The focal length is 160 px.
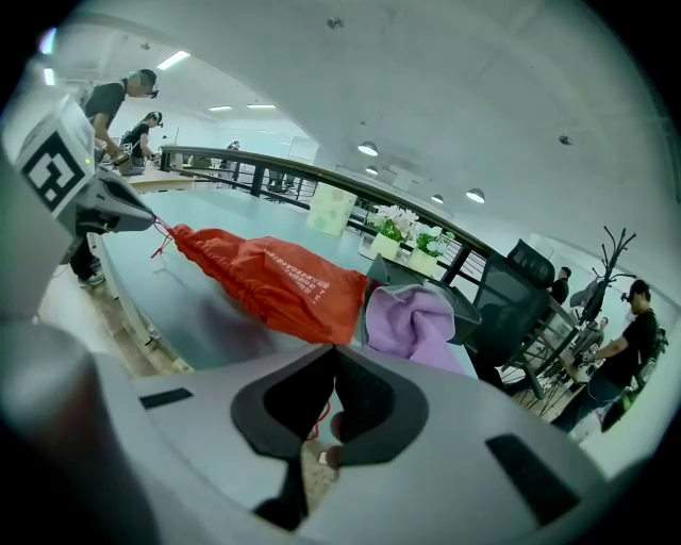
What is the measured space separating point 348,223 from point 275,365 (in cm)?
87.5

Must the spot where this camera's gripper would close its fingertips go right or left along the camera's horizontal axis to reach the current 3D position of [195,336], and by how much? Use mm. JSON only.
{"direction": "left", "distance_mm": 151}

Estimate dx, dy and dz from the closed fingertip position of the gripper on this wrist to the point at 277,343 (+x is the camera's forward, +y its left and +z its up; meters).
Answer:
(0.067, 0.066, -0.038)

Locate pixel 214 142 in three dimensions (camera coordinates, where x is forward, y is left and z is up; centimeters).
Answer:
(354.8, 397.0, 398.6)

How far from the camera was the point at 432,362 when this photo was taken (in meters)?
0.174

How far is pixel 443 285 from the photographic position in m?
0.362

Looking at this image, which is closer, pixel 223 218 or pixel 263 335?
pixel 263 335

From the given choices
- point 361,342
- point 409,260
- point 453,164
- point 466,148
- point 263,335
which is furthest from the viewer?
point 453,164

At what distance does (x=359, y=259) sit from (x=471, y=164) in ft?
16.634

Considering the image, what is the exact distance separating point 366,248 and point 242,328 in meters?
0.485

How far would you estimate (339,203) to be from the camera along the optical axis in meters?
0.598

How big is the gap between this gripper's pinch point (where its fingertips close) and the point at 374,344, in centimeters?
12.6

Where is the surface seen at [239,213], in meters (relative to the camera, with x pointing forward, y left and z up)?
(0.511, 0.357, 0.193)

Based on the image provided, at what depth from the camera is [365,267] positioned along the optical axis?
47.3cm

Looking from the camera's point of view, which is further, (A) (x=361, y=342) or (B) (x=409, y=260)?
(B) (x=409, y=260)

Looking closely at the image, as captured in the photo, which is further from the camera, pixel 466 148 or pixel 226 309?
pixel 466 148

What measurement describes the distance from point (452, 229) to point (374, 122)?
438.6 cm

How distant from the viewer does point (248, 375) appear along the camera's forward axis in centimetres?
6.1

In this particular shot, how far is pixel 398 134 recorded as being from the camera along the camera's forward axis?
3.435 metres

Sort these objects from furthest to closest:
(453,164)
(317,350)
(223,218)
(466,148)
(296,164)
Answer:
(453,164) → (466,148) → (296,164) → (223,218) → (317,350)

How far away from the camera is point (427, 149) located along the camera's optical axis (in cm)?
353.7

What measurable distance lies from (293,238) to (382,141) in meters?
5.213

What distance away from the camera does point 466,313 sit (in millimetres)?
273

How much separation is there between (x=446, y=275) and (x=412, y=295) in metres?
0.854

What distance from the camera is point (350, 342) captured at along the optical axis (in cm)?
20.9

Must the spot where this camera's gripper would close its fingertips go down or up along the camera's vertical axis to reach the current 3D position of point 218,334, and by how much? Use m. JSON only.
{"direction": "down", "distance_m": 0.024}

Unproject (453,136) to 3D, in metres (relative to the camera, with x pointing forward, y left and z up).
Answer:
(2.618, -2.676, 3.022)
